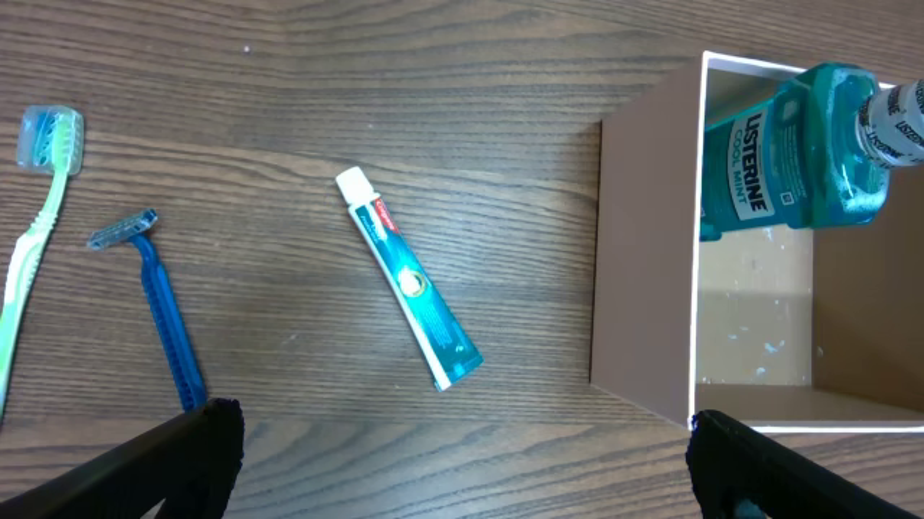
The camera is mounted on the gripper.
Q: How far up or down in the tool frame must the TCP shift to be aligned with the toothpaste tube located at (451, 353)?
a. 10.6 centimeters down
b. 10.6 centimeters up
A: a
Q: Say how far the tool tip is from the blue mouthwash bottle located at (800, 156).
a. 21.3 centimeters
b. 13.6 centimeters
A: a
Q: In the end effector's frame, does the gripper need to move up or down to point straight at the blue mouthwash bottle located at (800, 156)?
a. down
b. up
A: b
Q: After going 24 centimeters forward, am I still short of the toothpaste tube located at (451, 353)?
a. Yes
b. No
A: b
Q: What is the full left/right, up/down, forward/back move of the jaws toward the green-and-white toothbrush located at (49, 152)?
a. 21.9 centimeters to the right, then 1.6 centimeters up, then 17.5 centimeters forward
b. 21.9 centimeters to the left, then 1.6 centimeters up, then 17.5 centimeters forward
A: b
